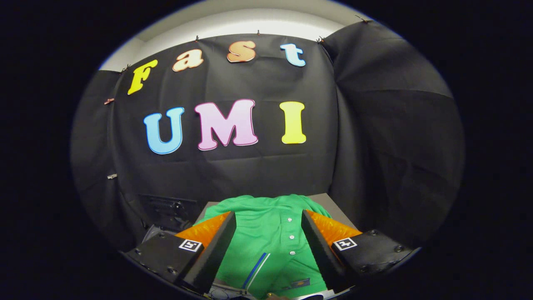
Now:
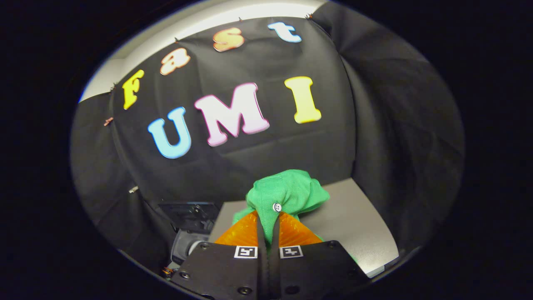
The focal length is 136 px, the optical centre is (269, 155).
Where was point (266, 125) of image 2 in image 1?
[255, 140]
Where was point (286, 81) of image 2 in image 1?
[281, 104]
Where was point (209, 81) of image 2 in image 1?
[214, 88]
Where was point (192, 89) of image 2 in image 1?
[196, 92]
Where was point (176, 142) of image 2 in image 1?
[167, 139]
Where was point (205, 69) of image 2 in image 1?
[213, 76]
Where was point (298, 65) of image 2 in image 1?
[296, 89]
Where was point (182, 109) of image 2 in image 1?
[182, 109]
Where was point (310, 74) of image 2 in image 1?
[304, 99]
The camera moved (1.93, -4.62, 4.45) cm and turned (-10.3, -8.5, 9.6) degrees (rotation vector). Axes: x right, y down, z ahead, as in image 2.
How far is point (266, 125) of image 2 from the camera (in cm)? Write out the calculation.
In image 1: (255, 140)
Lens distortion: too large to triangulate
Depth by eye ≈ 71.8 cm
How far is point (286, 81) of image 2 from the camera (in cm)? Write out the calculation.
In image 1: (281, 104)
Lens distortion: too large to triangulate
Depth by eye ≈ 65.0 cm
